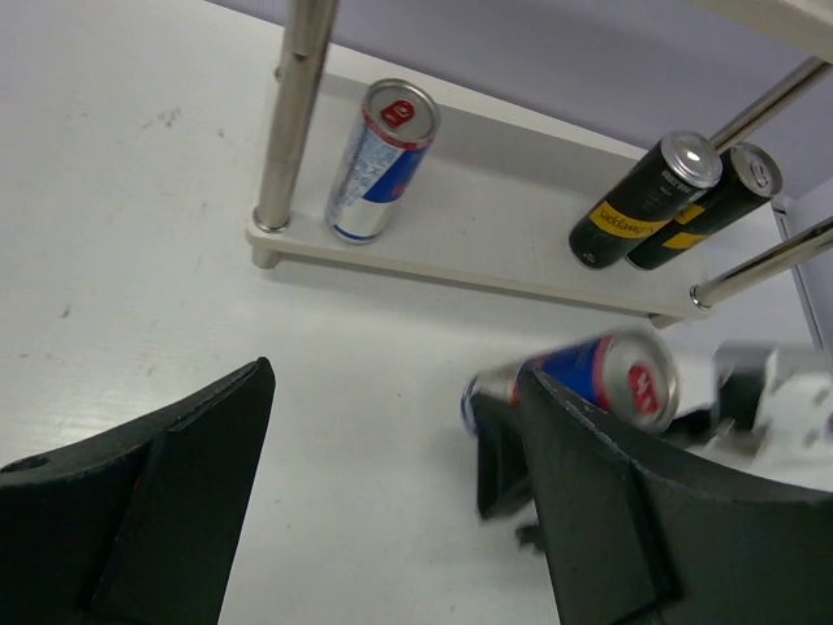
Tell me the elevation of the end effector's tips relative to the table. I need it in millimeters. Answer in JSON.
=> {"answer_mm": 297}
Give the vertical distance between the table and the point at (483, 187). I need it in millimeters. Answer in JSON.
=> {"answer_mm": 64}
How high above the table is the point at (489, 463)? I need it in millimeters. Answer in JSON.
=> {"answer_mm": 170}
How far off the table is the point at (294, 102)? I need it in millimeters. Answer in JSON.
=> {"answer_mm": 204}
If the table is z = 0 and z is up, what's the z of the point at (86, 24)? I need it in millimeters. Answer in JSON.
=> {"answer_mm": 0}
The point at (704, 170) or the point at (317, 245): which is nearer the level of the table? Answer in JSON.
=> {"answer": "point at (317, 245)"}
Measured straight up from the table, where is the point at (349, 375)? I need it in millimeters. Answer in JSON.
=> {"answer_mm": 0}
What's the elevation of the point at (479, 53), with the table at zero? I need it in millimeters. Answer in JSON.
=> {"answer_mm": 51}
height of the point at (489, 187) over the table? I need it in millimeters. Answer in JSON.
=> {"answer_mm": 64}
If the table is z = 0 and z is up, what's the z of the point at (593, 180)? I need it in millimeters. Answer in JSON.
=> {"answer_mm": 64}
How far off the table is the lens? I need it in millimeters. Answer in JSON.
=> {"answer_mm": 435}
